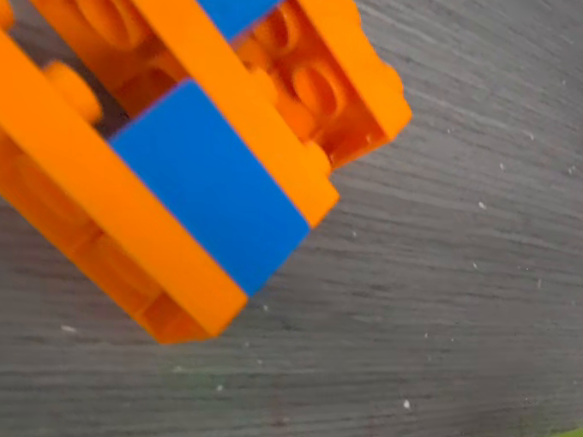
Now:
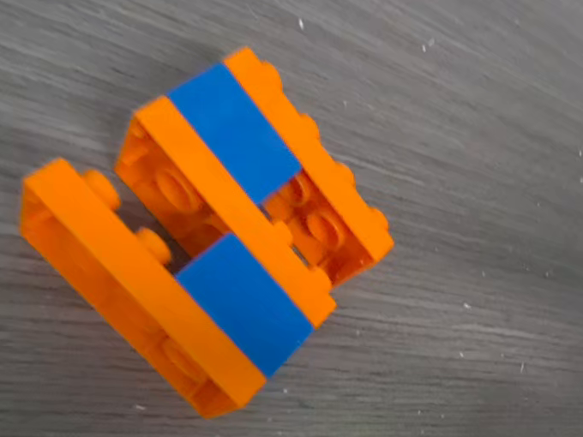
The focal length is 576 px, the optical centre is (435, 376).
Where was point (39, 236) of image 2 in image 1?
out of view
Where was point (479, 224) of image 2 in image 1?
[498, 102]
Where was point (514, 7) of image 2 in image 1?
out of view
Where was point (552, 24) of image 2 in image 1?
out of view
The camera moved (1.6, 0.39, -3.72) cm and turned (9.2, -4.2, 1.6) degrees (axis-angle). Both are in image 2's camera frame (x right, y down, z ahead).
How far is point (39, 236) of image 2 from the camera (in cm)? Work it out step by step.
Match in image 1: out of view, so can't triangulate
Depth by eye ~ 14.3 cm
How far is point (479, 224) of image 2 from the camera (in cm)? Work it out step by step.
Match in image 1: (498, 102)
Lens distortion: small, but non-square pixels can throw off triangulation
Depth by eye ~ 24.7 cm
